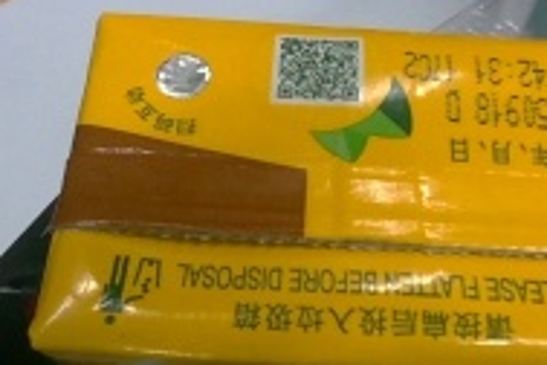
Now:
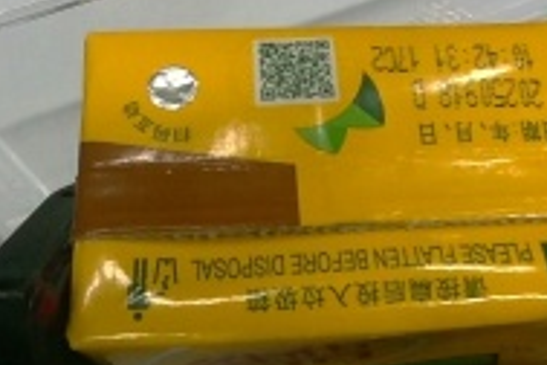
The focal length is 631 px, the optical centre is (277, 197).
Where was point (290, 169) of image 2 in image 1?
moved
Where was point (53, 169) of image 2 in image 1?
out of view
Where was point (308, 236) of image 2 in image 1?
moved
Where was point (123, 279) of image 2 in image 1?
moved
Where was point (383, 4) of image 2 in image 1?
hidden
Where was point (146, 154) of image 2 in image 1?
moved
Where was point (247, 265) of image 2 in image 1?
moved
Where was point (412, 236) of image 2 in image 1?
moved
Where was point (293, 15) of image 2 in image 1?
hidden
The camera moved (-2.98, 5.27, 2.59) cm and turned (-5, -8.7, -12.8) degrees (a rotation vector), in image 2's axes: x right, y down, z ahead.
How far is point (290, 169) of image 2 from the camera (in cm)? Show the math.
In image 1: it moved, so can't triangulate
Depth ≈ 7.4 cm
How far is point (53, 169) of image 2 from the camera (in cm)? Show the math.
In image 1: out of view, so can't triangulate
Depth ≈ 20.1 cm
